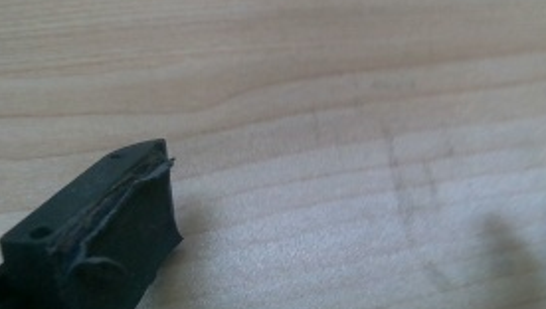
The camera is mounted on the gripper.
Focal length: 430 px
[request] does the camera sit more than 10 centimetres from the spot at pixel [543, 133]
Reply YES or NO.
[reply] YES
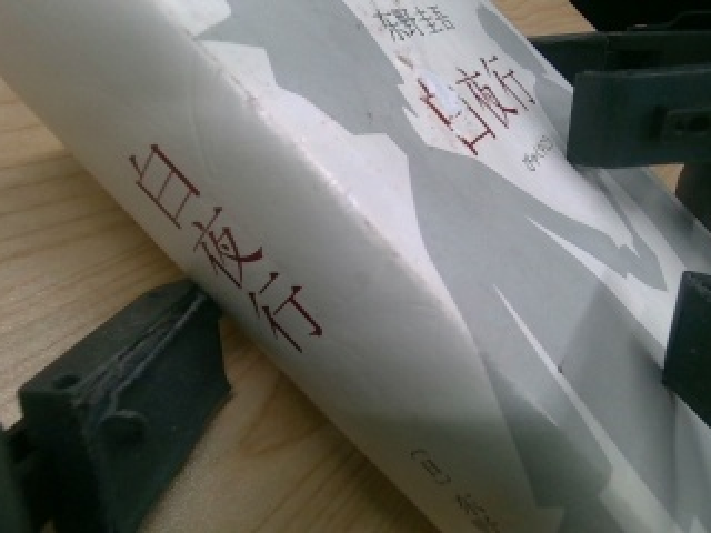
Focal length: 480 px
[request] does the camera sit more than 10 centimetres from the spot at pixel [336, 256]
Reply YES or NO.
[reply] NO
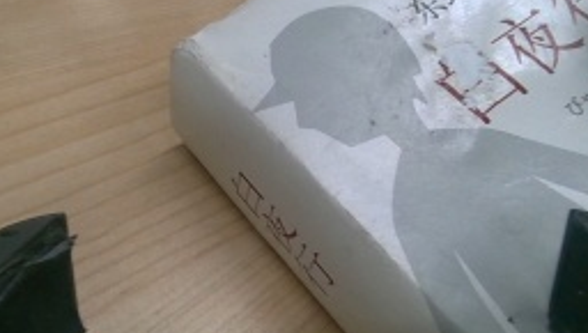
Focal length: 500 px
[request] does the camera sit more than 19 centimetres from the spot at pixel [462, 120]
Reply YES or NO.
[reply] NO
